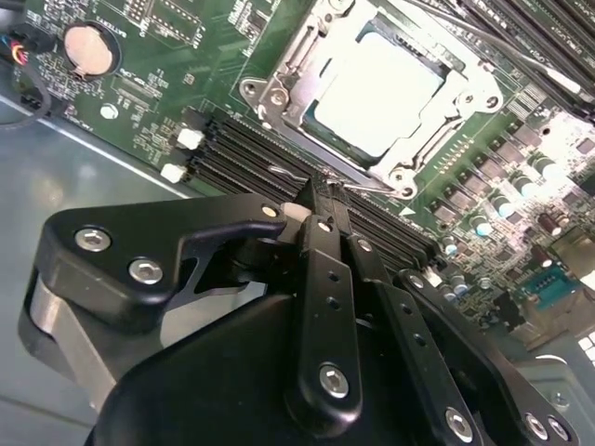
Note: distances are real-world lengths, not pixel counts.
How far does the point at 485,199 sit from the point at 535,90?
0.056 metres

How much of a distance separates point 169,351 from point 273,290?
1.88 inches

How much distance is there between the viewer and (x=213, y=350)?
66mm

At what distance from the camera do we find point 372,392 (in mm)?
72

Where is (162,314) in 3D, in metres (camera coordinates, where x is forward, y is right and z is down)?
(0.071, -0.026, 0.018)

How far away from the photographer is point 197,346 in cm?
6.5

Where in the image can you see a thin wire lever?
[358,189]

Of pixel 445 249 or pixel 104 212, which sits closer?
pixel 104 212

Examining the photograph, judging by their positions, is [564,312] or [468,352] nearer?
[468,352]

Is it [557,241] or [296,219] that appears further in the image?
[557,241]

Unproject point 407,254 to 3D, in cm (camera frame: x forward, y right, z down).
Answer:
(21.1, 6.4, 1.9)

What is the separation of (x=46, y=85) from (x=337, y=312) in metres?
0.175

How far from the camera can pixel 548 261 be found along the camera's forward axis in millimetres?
198

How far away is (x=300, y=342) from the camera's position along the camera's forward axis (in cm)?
6.8

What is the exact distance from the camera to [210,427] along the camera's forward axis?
53mm

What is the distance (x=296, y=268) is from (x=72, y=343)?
2.11 inches

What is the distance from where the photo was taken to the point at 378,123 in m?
0.165

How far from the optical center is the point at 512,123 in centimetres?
16.9
